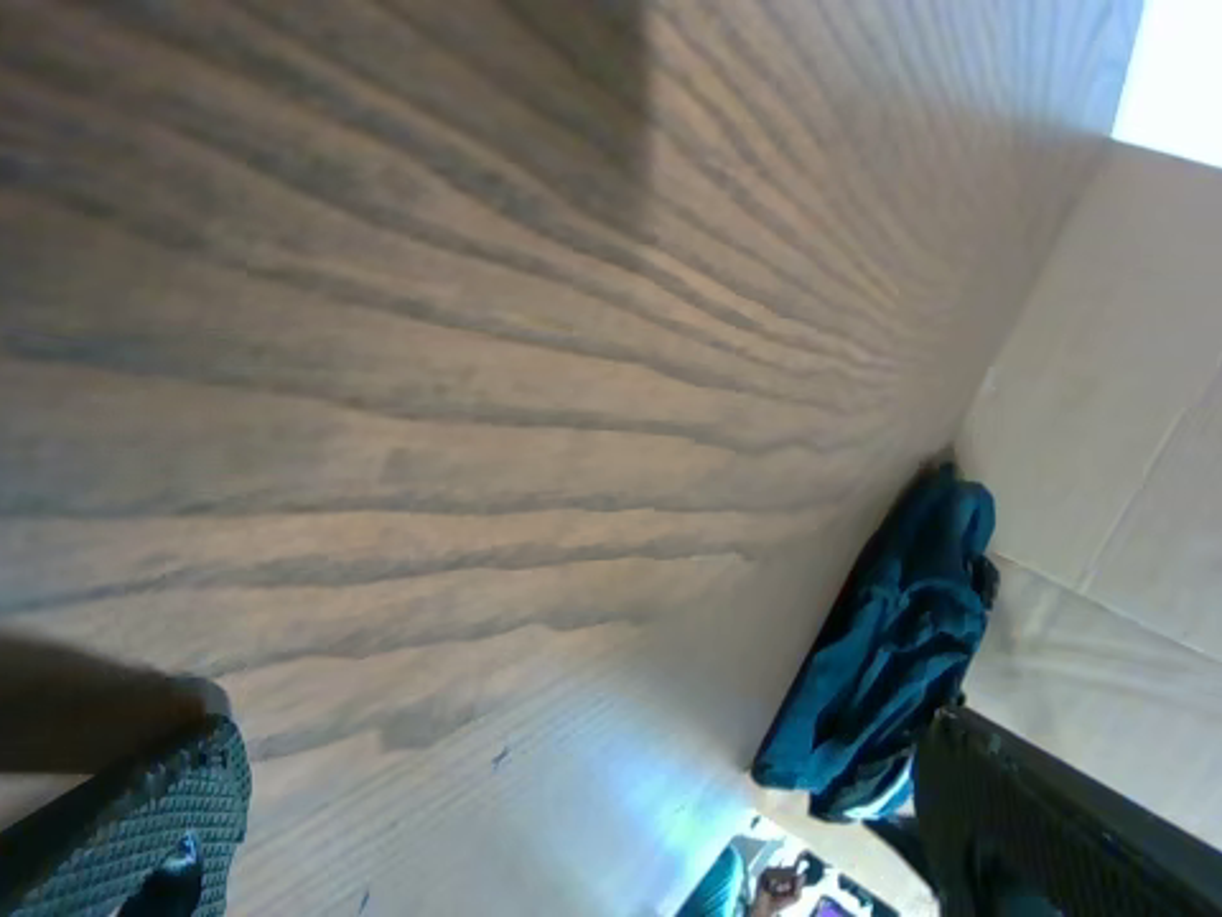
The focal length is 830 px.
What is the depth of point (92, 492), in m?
0.069
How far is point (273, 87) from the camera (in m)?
0.066
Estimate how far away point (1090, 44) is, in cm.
41.4
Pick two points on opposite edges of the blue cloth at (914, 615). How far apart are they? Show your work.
True span ≈ 33.2 cm
Edge pixels: (811, 811), (983, 487)
Apparent span = √((983 - 811)² + (811 - 487)²) = 367 px
